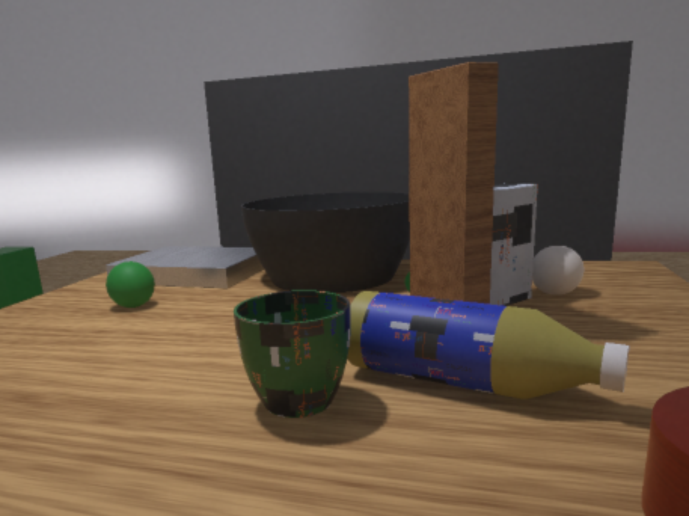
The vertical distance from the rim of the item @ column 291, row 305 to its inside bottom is 2.8 inches.
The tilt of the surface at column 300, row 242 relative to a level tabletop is 76 degrees.
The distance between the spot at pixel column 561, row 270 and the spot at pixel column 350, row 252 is 9.3 inches.
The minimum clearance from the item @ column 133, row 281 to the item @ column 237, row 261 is 2.8 inches.
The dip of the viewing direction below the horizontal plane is 11 degrees.
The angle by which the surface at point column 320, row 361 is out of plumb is 8 degrees.
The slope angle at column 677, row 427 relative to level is 0 degrees.
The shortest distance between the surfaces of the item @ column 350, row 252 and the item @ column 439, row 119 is 3.5 inches.
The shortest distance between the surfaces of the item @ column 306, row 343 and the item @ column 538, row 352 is 0.6 inches.
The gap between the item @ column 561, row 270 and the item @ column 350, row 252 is 6.0 inches.
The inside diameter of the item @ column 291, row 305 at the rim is 3.0 inches.
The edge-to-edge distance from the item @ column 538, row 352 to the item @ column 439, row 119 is 2.5 inches.
